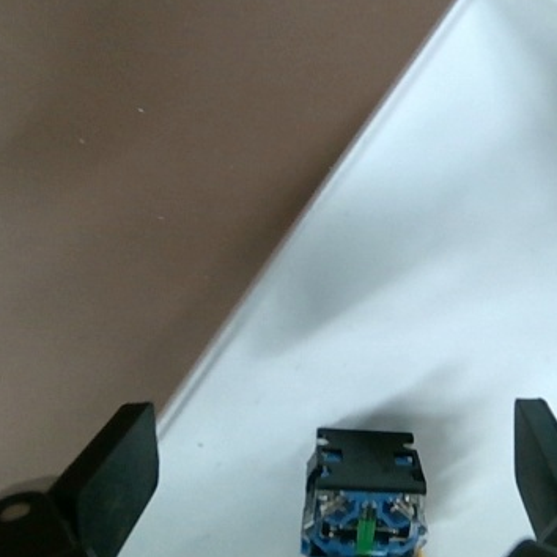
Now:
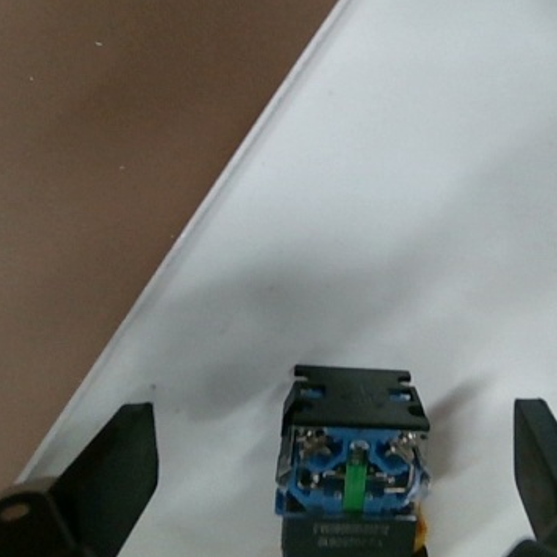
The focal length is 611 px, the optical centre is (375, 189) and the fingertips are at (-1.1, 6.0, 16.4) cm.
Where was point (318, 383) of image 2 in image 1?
[336, 447]
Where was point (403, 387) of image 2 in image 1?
[406, 451]
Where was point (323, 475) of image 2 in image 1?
[339, 527]
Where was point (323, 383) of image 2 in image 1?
[340, 447]
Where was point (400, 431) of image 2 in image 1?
[402, 494]
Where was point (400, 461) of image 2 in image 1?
[402, 517]
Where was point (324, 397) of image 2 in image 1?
[341, 460]
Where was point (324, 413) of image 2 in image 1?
[341, 477]
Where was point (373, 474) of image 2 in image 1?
[380, 526]
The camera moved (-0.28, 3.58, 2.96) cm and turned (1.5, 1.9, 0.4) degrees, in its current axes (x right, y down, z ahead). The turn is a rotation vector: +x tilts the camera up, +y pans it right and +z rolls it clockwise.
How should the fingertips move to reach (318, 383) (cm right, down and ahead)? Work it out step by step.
In image 1: (336, 447)
Lens distortion: small
Corrected for the turn = (336, 447) rotated by (-1.5, -1.9, -0.4) degrees = (317, 467)
Disparity in y = 467 - 383 = 84 px
Pixels from centre = 467 - 189 = 278 px
Depth = (focal length · move down - pixels from centre · move ahead) / disparity = (611 · 3.58 - 278 · 2.96) / 84 = (2187.38 - 822.88) / 84 = 1364.5 / 84 = 16.2 cm
Right of the camera = (x - centre x) · depth / focal length = (318 - 375) · 16.2 / 611 = -1.5 cm
Down from the camera = (y - centre y) · depth / focal length = (383 - 189) · 16.2 / 611 = 5.1 cm
Offset = (right, down, depth) - fingertips = (-1.5, 5.1, 16.2) - (-1.1, 6.0, 16.4) = (-0.4, -0.9, -0.2) cm
If I closed now, would that point be between the fingertips? yes
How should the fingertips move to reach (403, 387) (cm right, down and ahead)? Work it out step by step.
In image 1: (406, 451)
Lens distortion: small
Corrected for the turn = (406, 451) rotated by (-1.5, -1.9, -0.4) degrees = (388, 470)
Disparity in y = 470 - 387 = 83 px
Pixels from centre = 470 - 189 = 281 px
Depth = (focal length · move down - pixels from centre · move ahead) / disparity = (611 · 3.58 - 281 · 2.96) / 83 = (2187.38 - 831.76) / 83 = 1355.62 / 83 = 16.3 cm
Right of the camera = (x - centre x) · depth / focal length = (403 - 375) · 16.3 / 611 = 0.7 cm
Down from the camera = (y - centre y) · depth / focal length = (387 - 189) · 16.3 / 611 = 5.3 cm
Offset = (right, down, depth) - fingertips = (0.7, 5.3, 16.3) - (-1.1, 6.0, 16.4) = (1.8, -0.7, -0.1) cm
If I closed now, would that point be between the fingertips? yes
